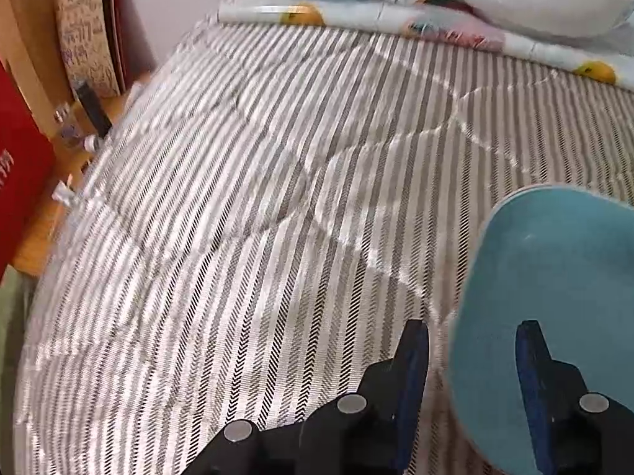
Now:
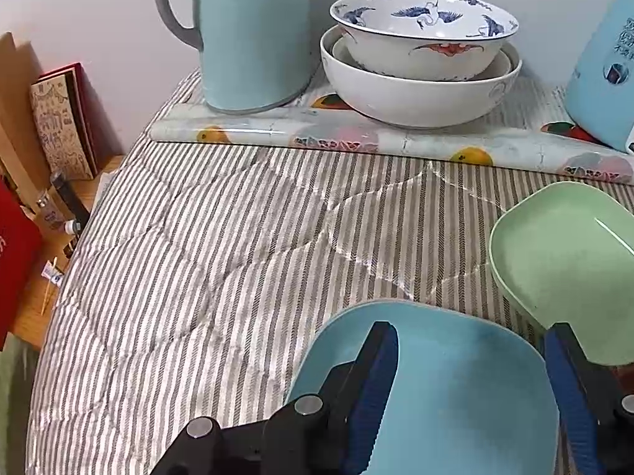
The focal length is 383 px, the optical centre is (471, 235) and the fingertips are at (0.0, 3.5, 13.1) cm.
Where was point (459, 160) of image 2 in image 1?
[584, 73]
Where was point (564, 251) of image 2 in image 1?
out of view
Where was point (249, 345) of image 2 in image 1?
[367, 239]
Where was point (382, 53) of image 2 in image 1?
out of view
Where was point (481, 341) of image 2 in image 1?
out of view
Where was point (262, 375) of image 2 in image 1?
[388, 278]
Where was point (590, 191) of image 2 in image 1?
out of view
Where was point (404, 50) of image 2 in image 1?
out of view
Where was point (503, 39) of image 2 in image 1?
out of view
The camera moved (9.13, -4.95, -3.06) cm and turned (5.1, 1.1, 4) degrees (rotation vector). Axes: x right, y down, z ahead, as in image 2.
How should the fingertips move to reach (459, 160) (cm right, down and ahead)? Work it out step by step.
Match in image 1: (584, 73)
Lens distortion: too large to triangulate
Estimated depth ~ 33.6 cm
Right of the camera = (x - centre x) * depth / focal length = (459 - 471) * 33.6 / 383 = -1.1 cm
Down from the camera = (y - centre y) * depth / focal length = (160 - 235) * 33.6 / 383 = -6.6 cm
From the fingertips = (right, down, depth) - fingertips = (-1.1, -6.6, 33.6) - (0.0, 3.5, 13.1) = (-1.1, -10.1, 20.5) cm
Between the fingers? no
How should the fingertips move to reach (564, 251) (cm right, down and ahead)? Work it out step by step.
Match in image 1: out of view, so can't triangulate
Estimated depth ~ 30.8 cm
Right of the camera ~ 7.7 cm
Down from the camera ~ 1.3 cm
From the fingertips = (right, down, depth) - fingertips = (7.7, 1.3, 30.8) - (0.0, 3.5, 13.1) = (7.7, -2.2, 17.7) cm
Between the fingers? no
